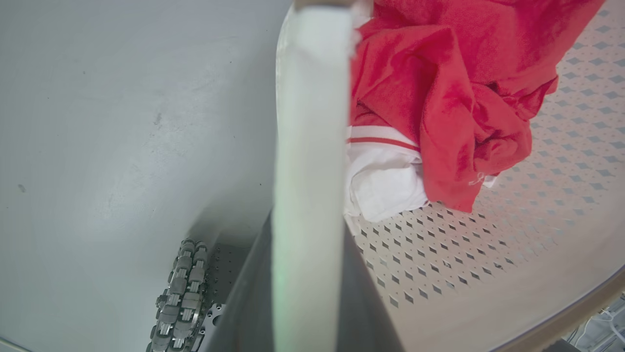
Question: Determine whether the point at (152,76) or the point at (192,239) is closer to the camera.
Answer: the point at (152,76)

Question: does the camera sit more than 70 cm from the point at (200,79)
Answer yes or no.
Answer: no

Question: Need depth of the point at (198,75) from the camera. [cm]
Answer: 37.9 cm

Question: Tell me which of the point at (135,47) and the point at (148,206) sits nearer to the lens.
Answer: the point at (135,47)

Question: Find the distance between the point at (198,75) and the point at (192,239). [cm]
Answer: 30.3 cm

